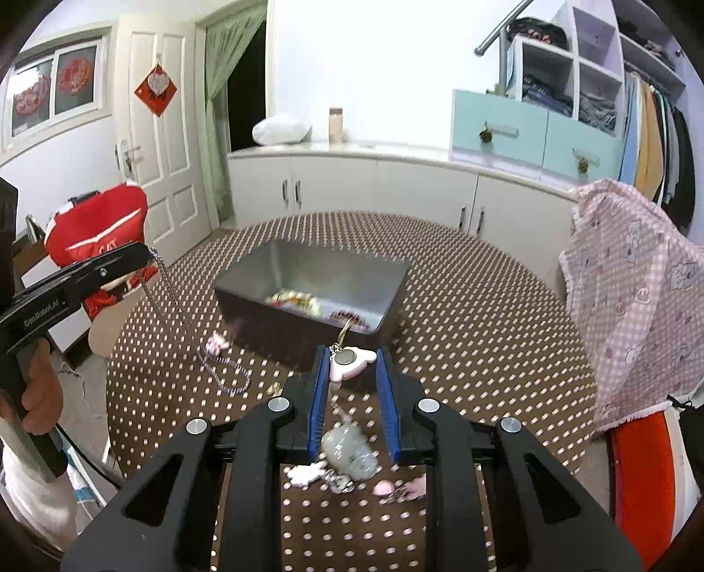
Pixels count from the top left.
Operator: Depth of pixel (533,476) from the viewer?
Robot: ~4.7 cm.
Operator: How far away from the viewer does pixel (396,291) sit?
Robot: ~19.4 cm.
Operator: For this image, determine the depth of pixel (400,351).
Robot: ~23.2 cm.
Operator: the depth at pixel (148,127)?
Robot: ~118.3 cm.
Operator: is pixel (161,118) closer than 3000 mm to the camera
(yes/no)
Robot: Yes.
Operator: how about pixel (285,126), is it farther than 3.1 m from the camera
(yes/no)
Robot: No.
